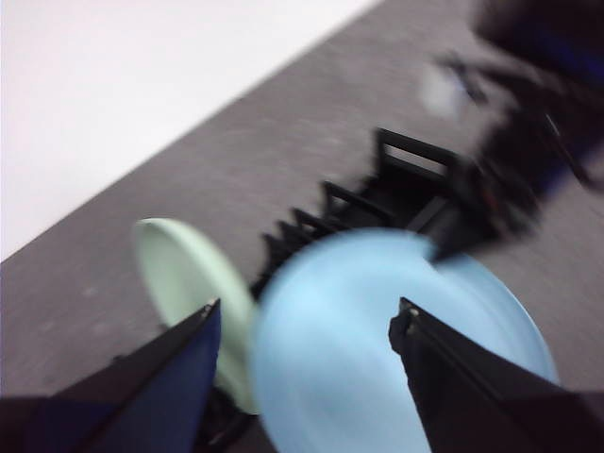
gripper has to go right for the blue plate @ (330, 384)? Yes
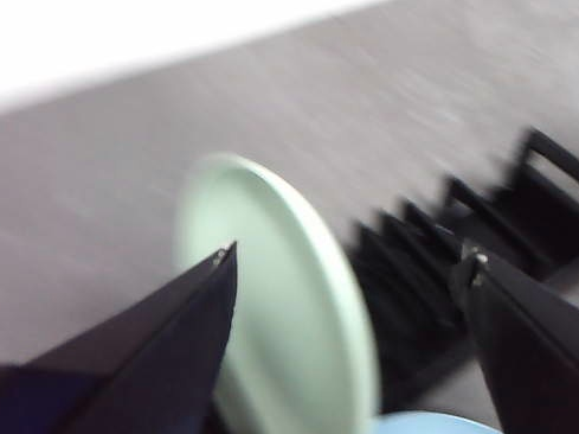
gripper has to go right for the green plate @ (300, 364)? No
